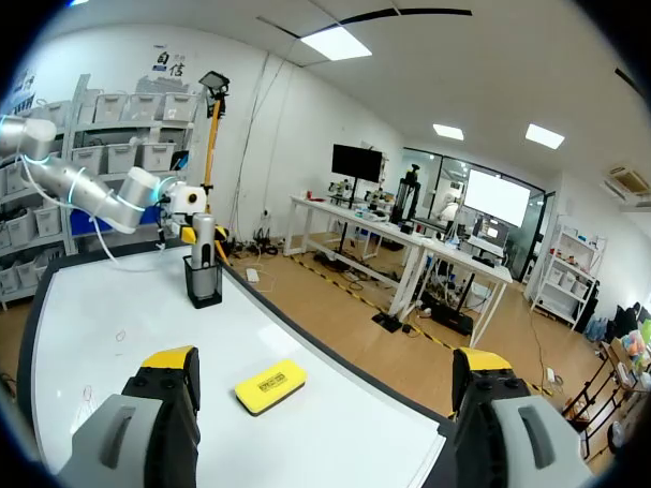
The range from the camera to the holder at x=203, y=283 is 1.4 feet.
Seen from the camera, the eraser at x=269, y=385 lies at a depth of 0.9 feet.
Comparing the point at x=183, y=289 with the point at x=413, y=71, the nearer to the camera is the point at x=183, y=289.
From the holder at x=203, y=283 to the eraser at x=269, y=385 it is 0.8 feet.
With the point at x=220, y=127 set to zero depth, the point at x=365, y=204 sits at 2.0 feet.
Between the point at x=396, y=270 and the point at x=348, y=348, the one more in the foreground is the point at x=348, y=348.
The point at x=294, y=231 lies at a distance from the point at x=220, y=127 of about 6.3 feet.
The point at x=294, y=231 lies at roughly 11.4 feet from the camera.
